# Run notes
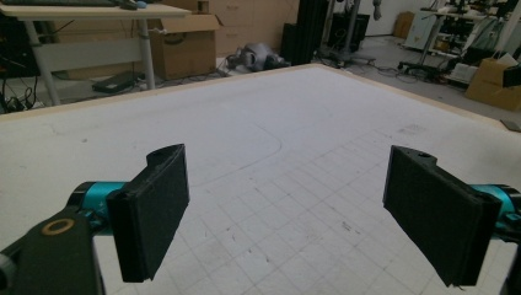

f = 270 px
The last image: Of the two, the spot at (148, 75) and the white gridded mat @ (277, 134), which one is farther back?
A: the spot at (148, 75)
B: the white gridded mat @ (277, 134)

A

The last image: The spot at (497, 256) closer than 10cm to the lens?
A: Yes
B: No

B

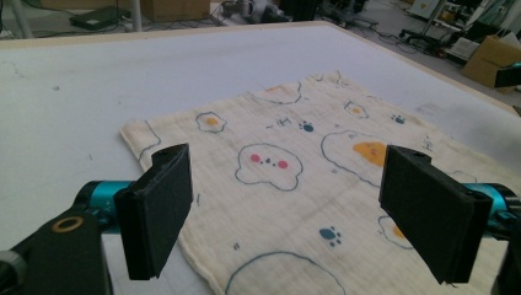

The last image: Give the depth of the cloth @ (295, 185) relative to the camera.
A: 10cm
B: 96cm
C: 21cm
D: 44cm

C

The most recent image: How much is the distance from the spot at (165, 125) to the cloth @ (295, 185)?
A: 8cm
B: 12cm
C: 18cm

B

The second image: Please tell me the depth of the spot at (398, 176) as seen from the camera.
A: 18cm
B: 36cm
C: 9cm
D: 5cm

C

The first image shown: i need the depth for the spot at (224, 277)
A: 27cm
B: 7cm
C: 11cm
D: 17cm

D

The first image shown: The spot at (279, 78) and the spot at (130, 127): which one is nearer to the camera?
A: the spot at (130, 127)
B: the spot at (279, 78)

A

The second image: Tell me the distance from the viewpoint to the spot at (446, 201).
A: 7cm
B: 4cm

A

